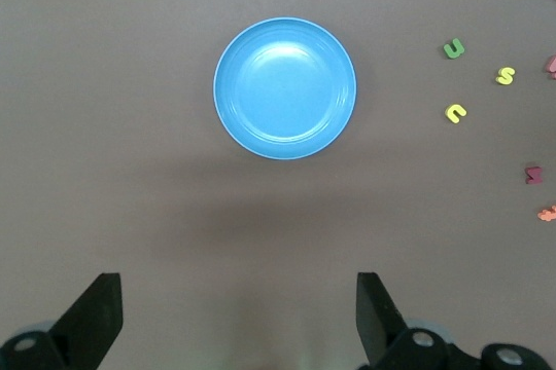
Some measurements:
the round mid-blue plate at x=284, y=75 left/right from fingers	Right: 0.036 m.
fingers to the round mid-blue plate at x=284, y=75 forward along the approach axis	0.414 m.
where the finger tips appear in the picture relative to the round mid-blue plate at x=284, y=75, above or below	Below.
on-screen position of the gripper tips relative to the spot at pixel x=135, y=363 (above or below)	Above.
